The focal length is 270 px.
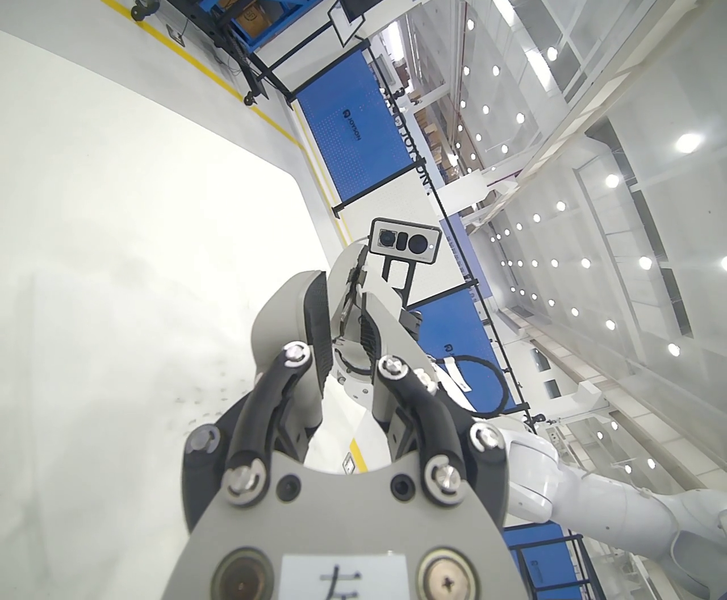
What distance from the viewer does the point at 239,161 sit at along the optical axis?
470mm

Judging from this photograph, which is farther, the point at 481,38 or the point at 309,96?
the point at 481,38

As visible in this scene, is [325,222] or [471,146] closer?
[325,222]

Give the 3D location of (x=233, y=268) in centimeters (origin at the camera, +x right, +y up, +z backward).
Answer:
(-16.6, 4.4, -37.1)

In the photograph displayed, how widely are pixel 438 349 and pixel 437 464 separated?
3.120 meters

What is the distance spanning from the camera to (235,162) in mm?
456

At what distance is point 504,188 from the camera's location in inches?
212.58

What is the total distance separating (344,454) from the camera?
1.553ft

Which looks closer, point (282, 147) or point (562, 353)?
point (282, 147)

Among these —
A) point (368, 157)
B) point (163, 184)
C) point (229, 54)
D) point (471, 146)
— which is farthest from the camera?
point (471, 146)

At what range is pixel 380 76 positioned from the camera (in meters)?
2.590

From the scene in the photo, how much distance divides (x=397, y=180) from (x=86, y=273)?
289.3 centimetres

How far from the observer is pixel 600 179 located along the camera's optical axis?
390.2 cm

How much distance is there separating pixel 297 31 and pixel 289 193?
2827 mm

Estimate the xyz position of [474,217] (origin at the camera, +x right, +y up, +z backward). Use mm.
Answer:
(2870, 1963, -6415)

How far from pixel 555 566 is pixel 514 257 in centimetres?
576.6

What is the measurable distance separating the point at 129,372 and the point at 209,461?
21.5 cm

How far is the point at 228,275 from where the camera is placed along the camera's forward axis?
357 millimetres

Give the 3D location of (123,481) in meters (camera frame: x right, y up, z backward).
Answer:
(-0.170, -0.133, -0.186)

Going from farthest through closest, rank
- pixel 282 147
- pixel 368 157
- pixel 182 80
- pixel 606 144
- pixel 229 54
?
pixel 606 144, pixel 368 157, pixel 282 147, pixel 229 54, pixel 182 80

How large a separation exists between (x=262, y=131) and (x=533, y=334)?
6345 mm

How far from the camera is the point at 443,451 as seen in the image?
0.063 meters

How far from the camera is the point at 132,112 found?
29.3 centimetres
